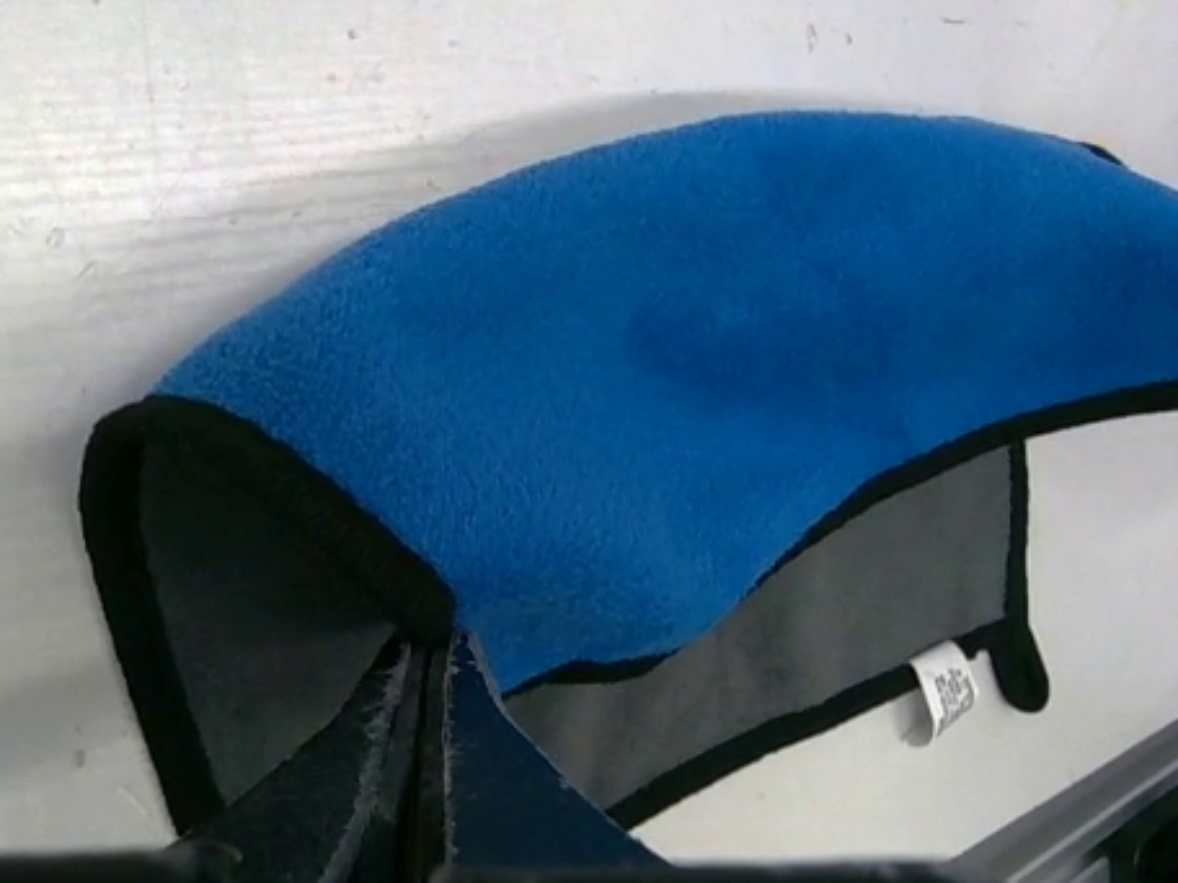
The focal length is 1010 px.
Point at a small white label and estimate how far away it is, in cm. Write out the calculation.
Pixel: (944, 669)
Edge pixels: (944, 644), (944, 731)
Size in pixels = 731 − 644 = 87 px
Real size ≈ 2.8 cm
Depth = focal length × real size ÷ size in pixels = 1010 × 2.8 ÷ 87 = 32.5 cm
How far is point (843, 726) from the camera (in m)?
0.308
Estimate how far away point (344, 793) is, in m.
0.085
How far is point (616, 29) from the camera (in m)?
0.240
